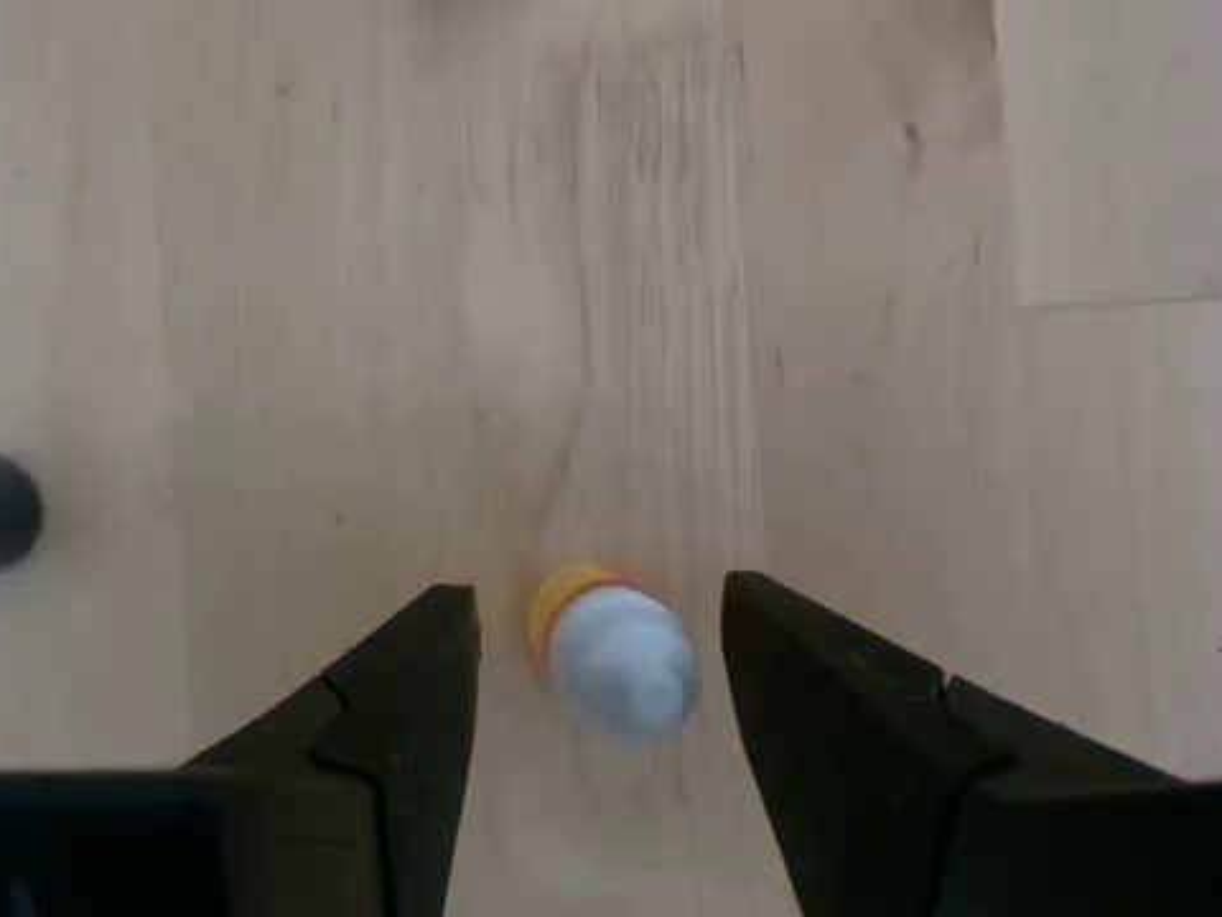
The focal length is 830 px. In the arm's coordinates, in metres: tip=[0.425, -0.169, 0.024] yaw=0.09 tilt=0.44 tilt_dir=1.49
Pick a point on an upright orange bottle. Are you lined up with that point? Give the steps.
Upright orange bottle: pixel (609, 650)
Spot straight below the gripper: (605, 603)
Offset right in the picture ~ -0.001 m
Offset up in the picture ~ -0.005 m
Picture right, in the arm's axes = (cos(yaw), sin(yaw)) = (cos(0.09), sin(0.09)) = (0.996, 0.090)
Picture up, in the arm's axes = (-sin(yaw), cos(yaw)) = (-0.090, 0.996)
Move = offset right * picture right + offset up * picture up = -0.001 * (0.996, 0.090) + (-0.005) * (-0.090, 0.996) = (-0.001, -0.005) m
New position = tip + move = (0.425, -0.169) + (-0.001, -0.005) = (0.424, -0.174) m
Distance to move = sqrt((-0.001)**2 + (-0.005)**2) = 0.005 m
Lined up (within 0.02 m)? 0.005 < 0.02, so yes
